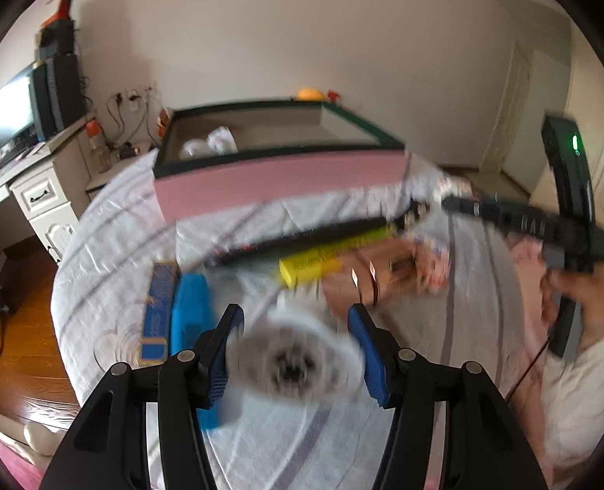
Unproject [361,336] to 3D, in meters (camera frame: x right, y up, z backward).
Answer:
(0.025, -0.038, -0.092)

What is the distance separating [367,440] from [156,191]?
0.24 meters

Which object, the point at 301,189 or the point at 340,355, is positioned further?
the point at 301,189

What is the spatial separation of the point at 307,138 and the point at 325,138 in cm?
3.2

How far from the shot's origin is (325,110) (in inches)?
15.75

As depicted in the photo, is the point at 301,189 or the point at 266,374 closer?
the point at 266,374

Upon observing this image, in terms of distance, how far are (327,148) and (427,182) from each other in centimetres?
18.2

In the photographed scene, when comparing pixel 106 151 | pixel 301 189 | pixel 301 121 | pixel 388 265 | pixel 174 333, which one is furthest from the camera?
pixel 106 151

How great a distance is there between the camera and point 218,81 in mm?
987

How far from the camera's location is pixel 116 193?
0.758 feet

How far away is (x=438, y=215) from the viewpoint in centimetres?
25.1

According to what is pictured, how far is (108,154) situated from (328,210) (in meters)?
1.15

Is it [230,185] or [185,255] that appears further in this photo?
[230,185]

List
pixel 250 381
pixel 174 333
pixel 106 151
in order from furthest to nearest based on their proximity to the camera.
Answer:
1. pixel 106 151
2. pixel 174 333
3. pixel 250 381

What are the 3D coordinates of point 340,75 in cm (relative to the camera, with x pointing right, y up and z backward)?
(24.9, 104.3, -119.9)

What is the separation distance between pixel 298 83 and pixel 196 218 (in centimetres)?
131.5

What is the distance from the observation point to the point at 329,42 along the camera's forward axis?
101.4cm

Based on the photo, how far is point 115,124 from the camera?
85.6 cm

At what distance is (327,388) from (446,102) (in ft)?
7.78

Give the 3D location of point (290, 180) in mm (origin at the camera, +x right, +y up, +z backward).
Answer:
(-11, 64, -231)

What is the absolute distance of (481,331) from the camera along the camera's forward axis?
14.4 centimetres

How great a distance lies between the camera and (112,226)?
0.619 ft

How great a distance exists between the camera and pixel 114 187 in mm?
241
